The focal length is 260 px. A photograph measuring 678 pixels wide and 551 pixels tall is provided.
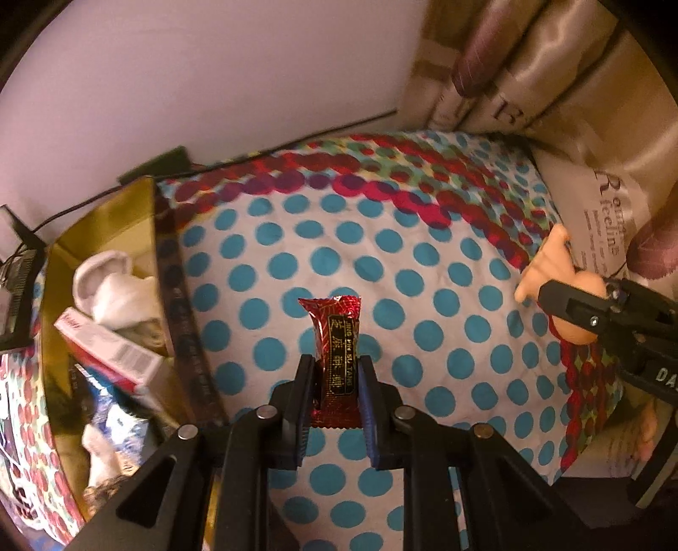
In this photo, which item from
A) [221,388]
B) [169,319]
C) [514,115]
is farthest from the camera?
[514,115]

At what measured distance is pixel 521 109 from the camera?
0.654 feet

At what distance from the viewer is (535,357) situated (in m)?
0.176

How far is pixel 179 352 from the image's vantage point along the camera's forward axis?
0.410 feet

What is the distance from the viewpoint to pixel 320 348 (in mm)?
113

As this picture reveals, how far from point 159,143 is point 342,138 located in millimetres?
221

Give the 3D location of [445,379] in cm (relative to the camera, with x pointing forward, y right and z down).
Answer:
(17.1, 8.2, 6.4)

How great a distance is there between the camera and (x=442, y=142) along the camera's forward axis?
283mm

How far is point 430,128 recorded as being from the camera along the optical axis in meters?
0.290

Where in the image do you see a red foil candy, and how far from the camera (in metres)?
(337, 335), 0.115 metres

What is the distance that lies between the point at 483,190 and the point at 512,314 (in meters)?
0.154

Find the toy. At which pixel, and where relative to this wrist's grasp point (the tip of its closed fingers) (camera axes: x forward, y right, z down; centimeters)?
(545, 263), offset (-2.1, 11.7, -5.1)

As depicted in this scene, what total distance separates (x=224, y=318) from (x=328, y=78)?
0.266m

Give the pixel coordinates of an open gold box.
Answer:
(108, 207)

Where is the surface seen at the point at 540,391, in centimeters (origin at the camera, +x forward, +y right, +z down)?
(16.4, 18.2, 8.8)

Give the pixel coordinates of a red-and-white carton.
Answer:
(110,352)

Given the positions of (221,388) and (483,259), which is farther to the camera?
(483,259)

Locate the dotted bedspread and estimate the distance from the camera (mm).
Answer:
[424, 271], 205 mm

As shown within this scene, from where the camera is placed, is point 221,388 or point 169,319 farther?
point 221,388

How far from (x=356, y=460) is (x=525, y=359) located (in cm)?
16.3

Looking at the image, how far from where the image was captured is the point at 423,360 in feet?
0.579

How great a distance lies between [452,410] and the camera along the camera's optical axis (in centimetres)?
16.1
